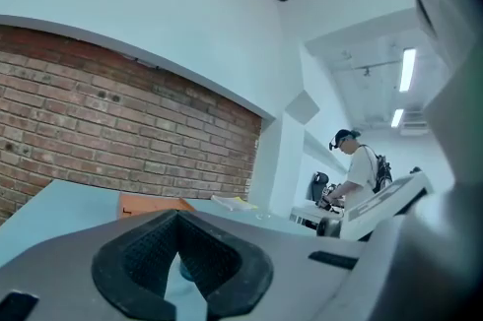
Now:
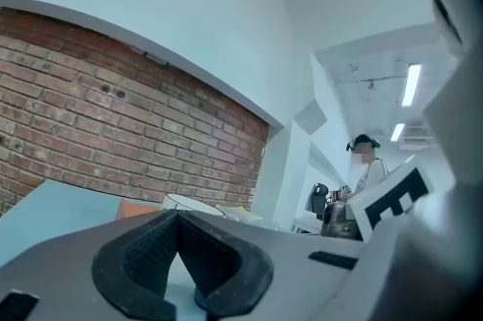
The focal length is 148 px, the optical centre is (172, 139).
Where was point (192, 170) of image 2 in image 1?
[187, 164]
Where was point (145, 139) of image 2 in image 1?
[141, 138]
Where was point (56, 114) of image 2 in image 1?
[59, 121]
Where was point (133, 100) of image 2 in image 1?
[128, 103]
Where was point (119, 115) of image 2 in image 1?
[116, 118]
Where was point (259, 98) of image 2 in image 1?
[248, 93]
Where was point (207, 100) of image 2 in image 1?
[197, 98]
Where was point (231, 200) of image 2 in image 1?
[227, 191]
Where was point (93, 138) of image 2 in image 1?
[93, 140]
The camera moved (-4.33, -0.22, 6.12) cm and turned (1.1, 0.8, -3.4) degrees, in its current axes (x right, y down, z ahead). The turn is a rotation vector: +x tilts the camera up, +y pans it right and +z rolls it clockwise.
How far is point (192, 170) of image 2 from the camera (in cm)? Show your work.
Match in image 1: (187, 164)
Lens distortion: small
Without the rotation = (187, 164) rotated by (-1.1, -0.8, 3.4) degrees = (183, 168)
Disparity in x = 183 - 192 = -9 px, too small to triangulate
Depth by eye ~ 76.7 cm
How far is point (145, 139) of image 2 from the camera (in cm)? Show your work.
Match in image 1: (141, 138)
Lens distortion: small
Without the rotation = (141, 138) rotated by (-1.1, -0.8, 3.4) degrees = (139, 139)
Disparity in x = 139 - 145 = -6 px, too small to triangulate
Depth by eye ~ 66.6 cm
